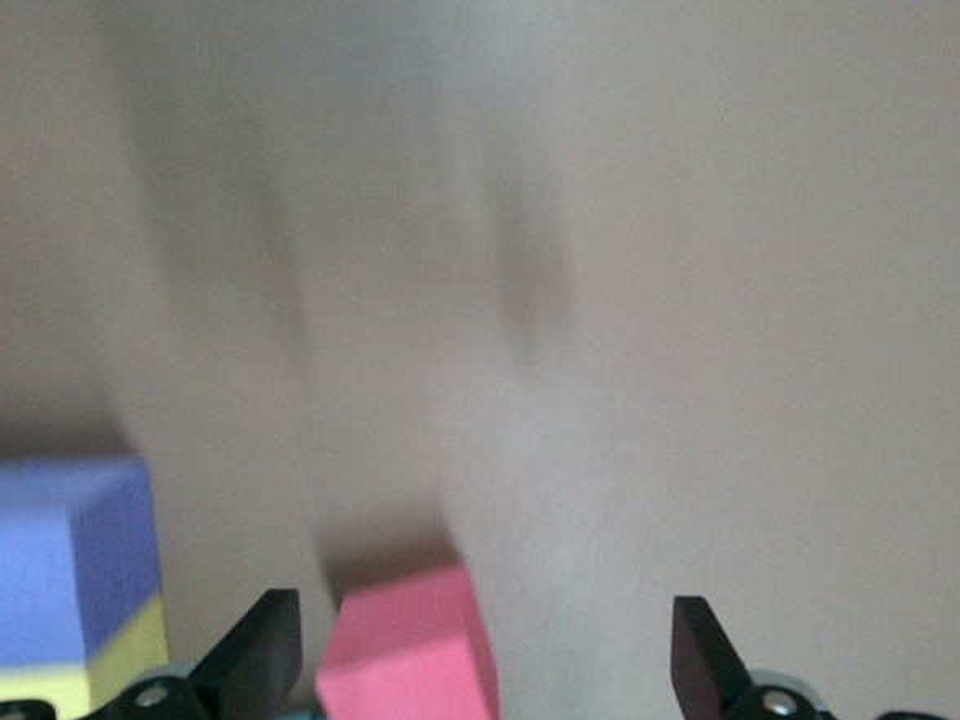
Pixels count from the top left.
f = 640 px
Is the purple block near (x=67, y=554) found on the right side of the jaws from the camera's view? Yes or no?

No.

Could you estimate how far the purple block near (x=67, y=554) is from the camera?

About 22.2 cm.

